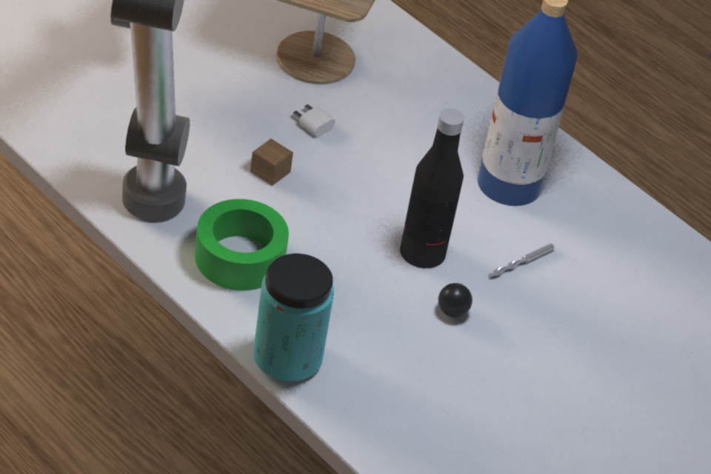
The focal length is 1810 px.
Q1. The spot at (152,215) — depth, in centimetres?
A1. Somewhere near 229 cm.

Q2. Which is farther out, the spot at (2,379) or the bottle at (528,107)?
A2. The spot at (2,379) is farther.

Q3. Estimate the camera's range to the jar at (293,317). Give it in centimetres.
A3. 205 cm or so.

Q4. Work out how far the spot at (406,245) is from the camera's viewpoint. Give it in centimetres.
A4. The depth is 229 cm.

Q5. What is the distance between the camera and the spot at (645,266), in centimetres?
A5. I'd estimate 235 cm.

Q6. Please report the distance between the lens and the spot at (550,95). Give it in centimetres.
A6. I'd say 227 cm.

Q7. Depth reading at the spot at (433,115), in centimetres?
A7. Around 252 cm.

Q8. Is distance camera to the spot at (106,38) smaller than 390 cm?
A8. Yes

